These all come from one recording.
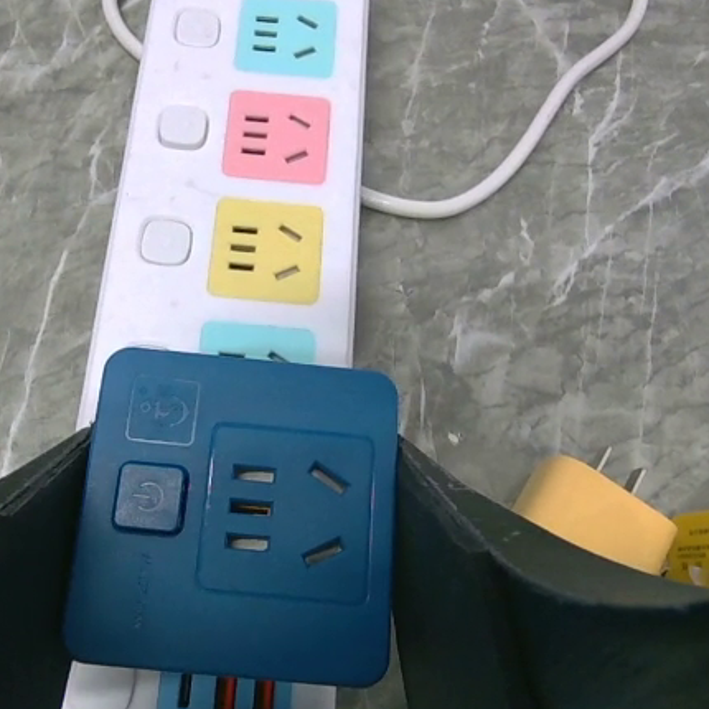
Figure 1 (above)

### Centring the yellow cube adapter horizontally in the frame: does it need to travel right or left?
left

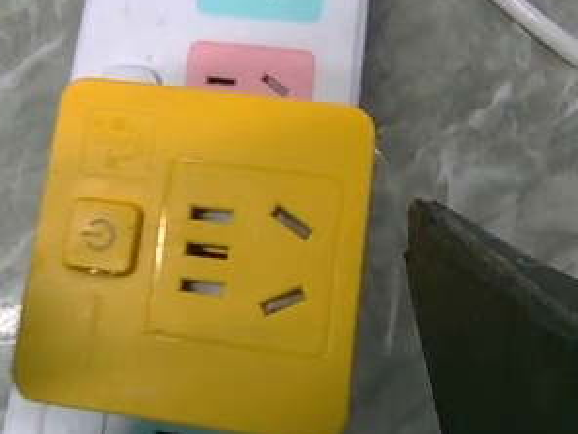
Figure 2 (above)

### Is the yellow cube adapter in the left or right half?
left

